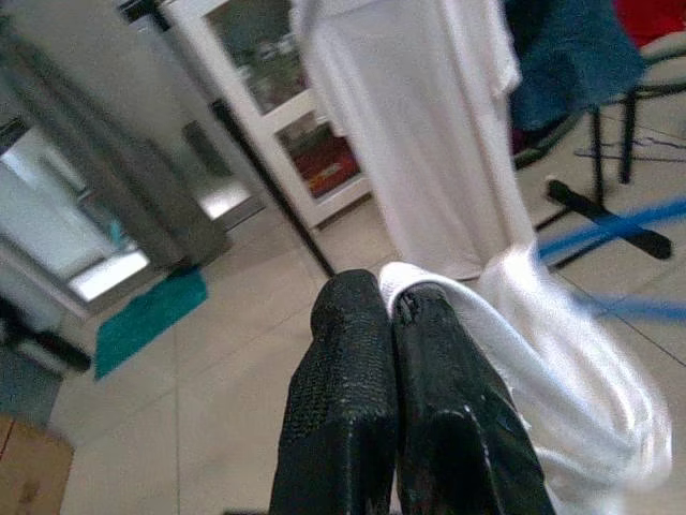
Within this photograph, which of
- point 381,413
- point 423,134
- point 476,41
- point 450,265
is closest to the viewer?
point 381,413

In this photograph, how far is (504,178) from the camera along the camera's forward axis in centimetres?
82.1

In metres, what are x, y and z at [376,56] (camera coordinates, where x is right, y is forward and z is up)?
(0.054, 0.773, 0.360)

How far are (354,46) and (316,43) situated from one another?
0.227ft

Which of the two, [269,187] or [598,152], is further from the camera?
[598,152]

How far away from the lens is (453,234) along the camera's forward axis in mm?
1014

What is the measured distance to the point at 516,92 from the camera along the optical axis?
0.82m

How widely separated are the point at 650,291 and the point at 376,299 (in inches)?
43.00

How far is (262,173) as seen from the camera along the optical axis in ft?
2.51

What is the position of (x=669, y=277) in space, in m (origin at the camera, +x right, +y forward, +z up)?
(0.708, 0.955, -0.038)

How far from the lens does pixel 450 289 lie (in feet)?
0.29

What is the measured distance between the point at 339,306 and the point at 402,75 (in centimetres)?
78.2

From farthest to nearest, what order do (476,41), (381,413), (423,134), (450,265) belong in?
(450,265)
(423,134)
(476,41)
(381,413)

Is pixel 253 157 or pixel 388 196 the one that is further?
pixel 388 196

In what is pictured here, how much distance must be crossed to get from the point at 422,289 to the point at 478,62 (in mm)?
718

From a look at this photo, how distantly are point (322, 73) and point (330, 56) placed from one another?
0.04m

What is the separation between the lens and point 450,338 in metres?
0.07

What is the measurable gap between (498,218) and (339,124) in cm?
37.5

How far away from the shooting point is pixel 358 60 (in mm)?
793

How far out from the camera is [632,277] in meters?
0.99

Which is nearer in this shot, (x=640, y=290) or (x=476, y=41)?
(x=476, y=41)

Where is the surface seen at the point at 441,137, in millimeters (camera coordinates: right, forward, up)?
(180, 831, 231)

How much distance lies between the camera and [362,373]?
0.06 meters
